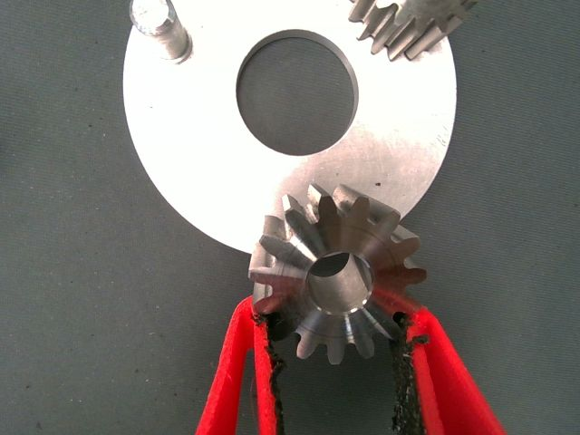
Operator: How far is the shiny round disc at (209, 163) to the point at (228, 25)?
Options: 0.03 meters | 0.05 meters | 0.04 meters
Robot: 0.05 meters
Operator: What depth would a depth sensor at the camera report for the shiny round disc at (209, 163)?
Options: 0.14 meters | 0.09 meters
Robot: 0.14 meters
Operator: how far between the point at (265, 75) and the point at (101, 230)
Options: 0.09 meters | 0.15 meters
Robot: 0.09 meters
